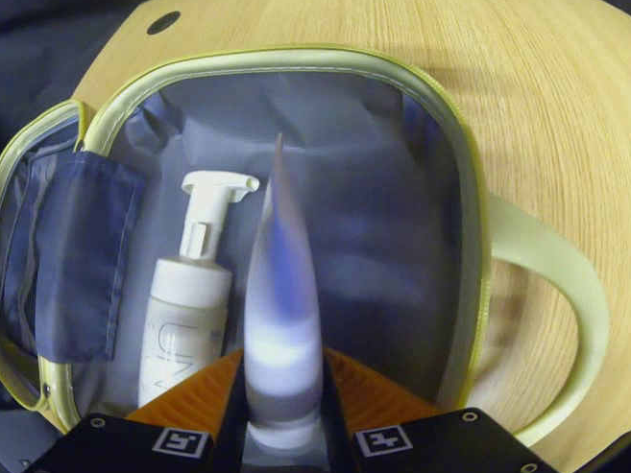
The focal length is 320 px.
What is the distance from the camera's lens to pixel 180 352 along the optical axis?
12.4cm

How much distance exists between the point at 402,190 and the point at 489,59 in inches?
6.35

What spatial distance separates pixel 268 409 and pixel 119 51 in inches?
18.08

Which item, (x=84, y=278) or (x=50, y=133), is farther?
(x=50, y=133)

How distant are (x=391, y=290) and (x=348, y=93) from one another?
109 millimetres

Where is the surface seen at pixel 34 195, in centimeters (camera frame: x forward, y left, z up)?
(19.8, 26.3, 4.0)

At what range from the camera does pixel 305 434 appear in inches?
3.83

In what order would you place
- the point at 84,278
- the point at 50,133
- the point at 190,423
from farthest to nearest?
1. the point at 50,133
2. the point at 84,278
3. the point at 190,423

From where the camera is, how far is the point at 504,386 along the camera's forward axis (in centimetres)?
13.3

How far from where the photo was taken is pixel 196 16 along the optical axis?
248 mm

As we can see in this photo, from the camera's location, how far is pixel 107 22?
295 millimetres

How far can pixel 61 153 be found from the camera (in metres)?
0.191

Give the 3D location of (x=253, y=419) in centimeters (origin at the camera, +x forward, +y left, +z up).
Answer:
(9.9, 2.1, -8.2)

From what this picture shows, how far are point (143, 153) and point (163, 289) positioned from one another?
0.328 feet

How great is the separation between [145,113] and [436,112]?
0.158 metres

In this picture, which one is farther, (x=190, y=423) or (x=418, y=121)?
(x=418, y=121)

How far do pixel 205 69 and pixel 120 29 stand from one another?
36.7cm

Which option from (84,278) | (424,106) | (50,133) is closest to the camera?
(424,106)

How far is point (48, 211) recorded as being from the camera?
0.183 m

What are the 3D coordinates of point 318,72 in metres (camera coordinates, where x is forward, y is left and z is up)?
(0.127, -0.004, 0.088)

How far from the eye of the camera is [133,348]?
15.7 centimetres

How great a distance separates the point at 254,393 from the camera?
0.101 metres

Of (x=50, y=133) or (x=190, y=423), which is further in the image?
(x=50, y=133)
